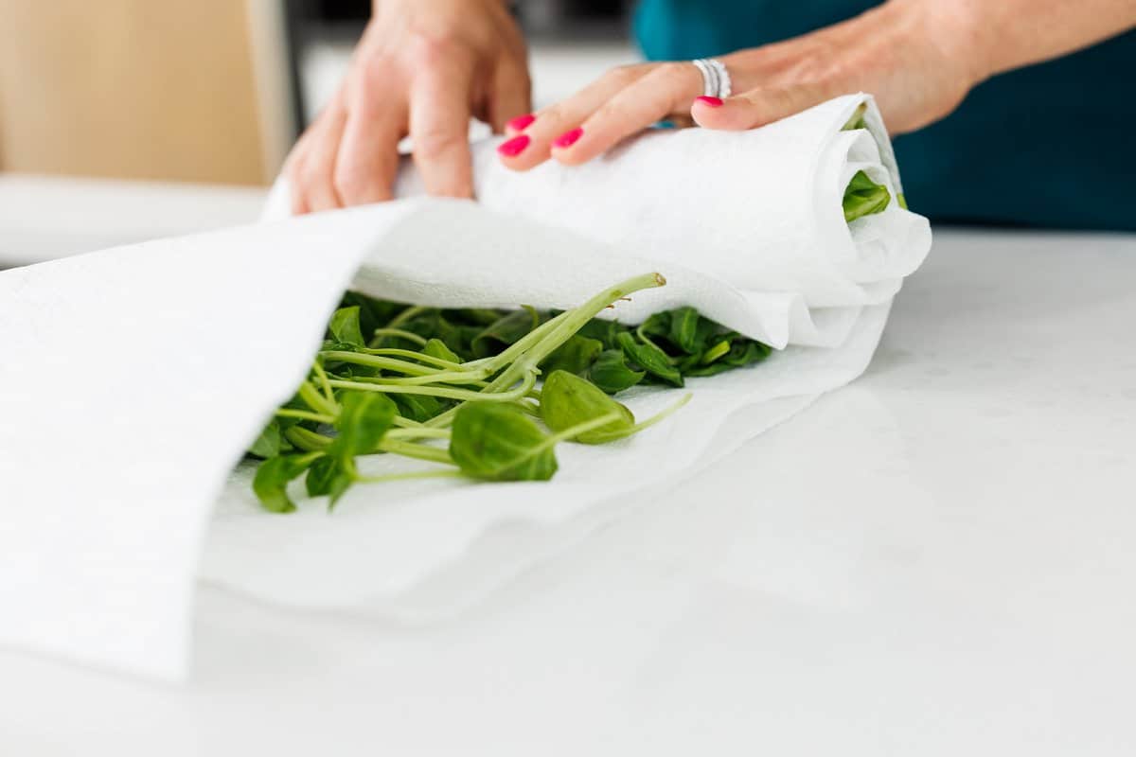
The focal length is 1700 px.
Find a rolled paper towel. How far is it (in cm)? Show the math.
Location: (723, 217)
Endpoints: (269, 199), (928, 231)
Size in the image = √((928 − 269)² + (231 − 199)²) = 660 px
Real size ≈ 25.0 cm
Depth = focal length × real size ÷ size in the image = 1700 × 25.0 ÷ 660 = 64.4 cm
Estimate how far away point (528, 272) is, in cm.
61.7
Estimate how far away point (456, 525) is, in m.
0.477
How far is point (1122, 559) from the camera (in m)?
0.500
